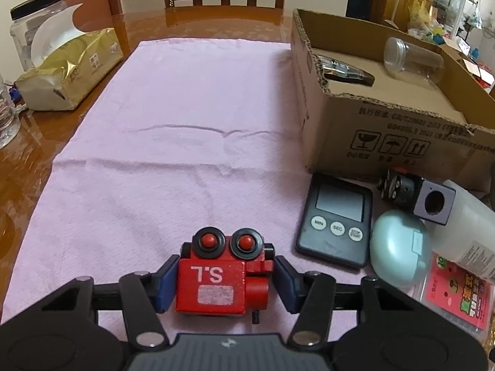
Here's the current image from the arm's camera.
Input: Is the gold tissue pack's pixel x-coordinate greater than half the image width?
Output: no
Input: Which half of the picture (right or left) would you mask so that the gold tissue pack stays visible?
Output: right
